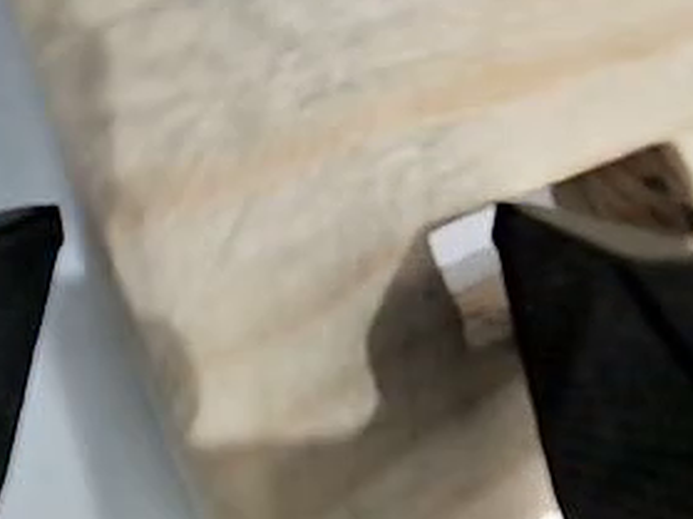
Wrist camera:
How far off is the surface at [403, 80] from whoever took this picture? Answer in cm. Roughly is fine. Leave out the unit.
10

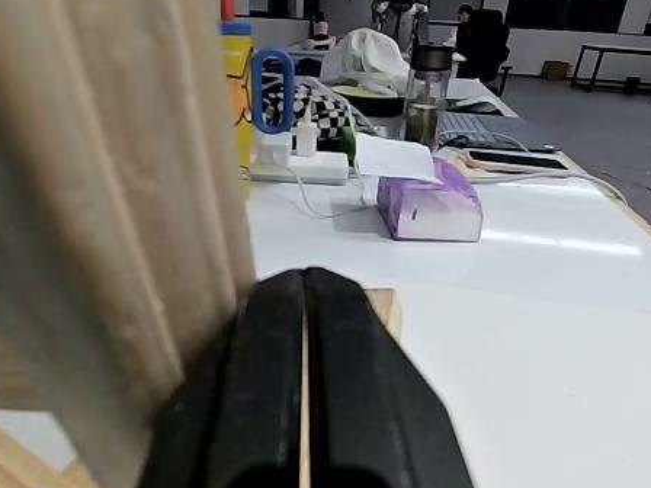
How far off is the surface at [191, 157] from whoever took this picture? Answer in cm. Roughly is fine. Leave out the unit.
7

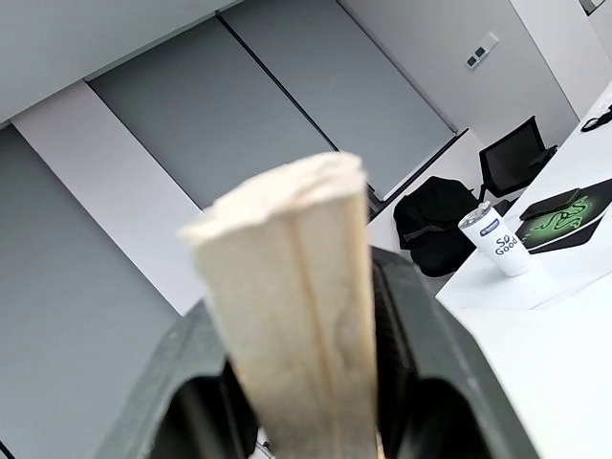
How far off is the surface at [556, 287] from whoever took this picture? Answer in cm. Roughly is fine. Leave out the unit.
56

